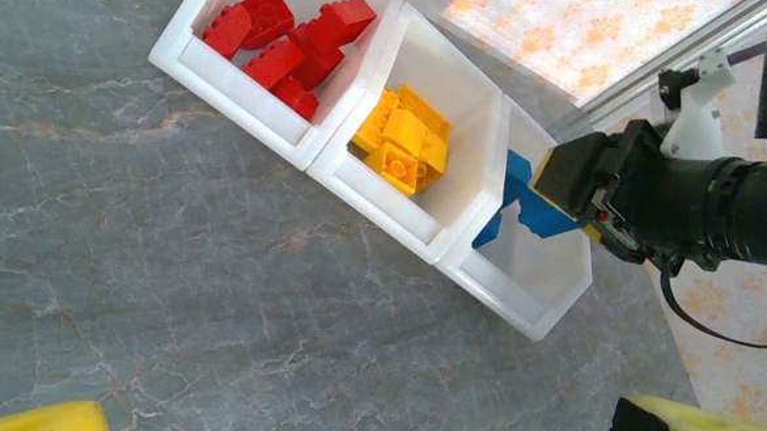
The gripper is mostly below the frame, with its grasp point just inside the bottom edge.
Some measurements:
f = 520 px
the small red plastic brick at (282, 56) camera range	37.5 cm.
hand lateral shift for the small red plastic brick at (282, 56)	Left 5.6 cm.
